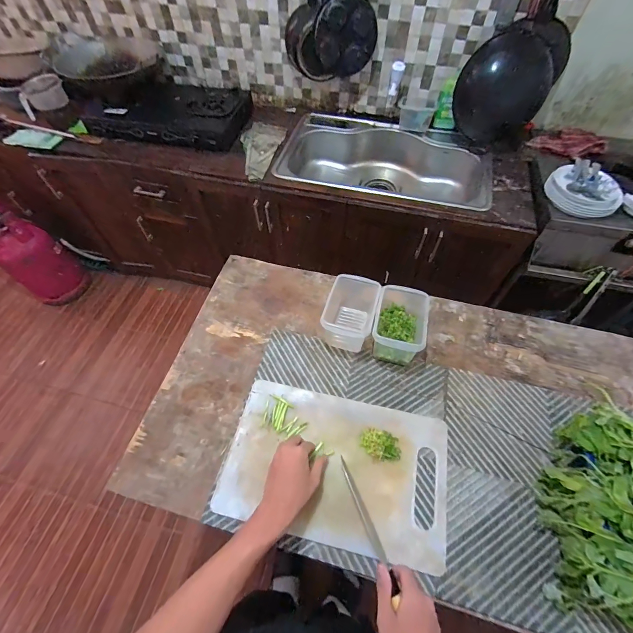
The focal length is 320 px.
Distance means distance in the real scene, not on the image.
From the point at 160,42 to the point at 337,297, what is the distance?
150.8 cm

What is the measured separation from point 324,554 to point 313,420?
215 mm

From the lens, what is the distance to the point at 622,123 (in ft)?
4.069

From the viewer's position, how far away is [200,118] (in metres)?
1.415

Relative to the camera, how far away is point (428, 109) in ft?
4.381

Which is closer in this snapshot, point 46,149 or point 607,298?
point 607,298

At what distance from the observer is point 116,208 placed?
163.1 cm

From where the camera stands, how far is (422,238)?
120.5 centimetres

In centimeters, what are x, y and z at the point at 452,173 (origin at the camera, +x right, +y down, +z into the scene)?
(59.1, -62.1, 140.7)

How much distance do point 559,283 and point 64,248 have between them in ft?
7.857

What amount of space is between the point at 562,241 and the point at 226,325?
116.4 centimetres

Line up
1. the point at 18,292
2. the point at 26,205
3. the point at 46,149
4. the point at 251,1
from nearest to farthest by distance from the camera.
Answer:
the point at 251,1, the point at 46,149, the point at 26,205, the point at 18,292

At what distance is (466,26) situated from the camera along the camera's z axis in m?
1.118

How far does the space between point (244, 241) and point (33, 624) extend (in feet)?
5.200

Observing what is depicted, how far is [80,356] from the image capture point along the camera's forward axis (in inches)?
66.91

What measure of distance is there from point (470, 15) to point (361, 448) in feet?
4.669

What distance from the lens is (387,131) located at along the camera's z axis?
1.417 m

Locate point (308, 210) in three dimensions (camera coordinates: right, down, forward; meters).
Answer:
(-0.031, -0.431, 1.313)

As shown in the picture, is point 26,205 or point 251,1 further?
point 26,205

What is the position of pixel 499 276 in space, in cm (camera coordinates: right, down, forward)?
(72.6, -15.7, 127.9)

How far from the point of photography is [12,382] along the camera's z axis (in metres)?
1.601

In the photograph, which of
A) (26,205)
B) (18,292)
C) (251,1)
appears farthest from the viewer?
(18,292)
